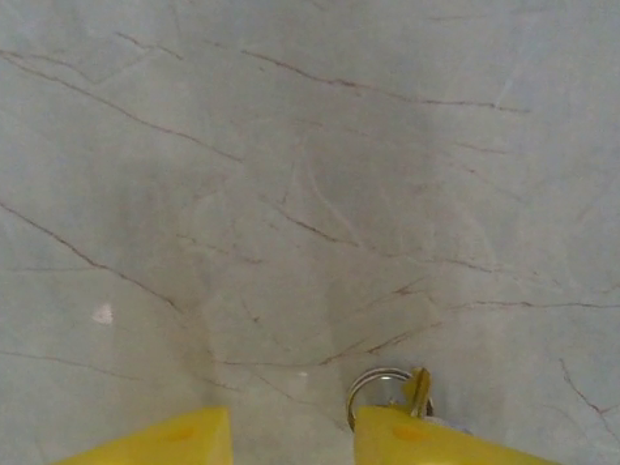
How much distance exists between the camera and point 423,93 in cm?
7.8

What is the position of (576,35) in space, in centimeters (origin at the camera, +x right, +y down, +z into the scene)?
(3.9, -2.9, 7.7)

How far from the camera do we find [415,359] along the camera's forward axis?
0.305ft

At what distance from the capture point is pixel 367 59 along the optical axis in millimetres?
75

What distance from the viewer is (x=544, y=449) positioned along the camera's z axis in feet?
0.337

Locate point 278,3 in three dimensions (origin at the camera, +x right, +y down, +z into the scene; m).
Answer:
(-0.004, -0.032, 0.072)

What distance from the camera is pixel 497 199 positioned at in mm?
84

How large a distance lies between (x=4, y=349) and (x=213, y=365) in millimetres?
36

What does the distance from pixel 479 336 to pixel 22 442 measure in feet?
0.281

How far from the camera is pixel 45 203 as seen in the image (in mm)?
77

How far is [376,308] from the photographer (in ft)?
0.291

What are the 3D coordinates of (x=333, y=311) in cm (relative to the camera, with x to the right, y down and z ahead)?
(0.4, 1.4, 8.8)

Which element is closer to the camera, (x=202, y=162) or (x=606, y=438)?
(x=202, y=162)

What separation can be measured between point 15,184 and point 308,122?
0.046 meters

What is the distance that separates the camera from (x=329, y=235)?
0.084m

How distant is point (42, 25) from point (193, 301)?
1.84 inches

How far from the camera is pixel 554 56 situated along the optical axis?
0.078 metres

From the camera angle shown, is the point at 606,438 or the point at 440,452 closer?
the point at 440,452

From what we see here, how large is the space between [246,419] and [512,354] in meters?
0.050

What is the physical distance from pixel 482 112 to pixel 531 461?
50 mm

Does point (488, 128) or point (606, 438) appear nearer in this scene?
point (488, 128)
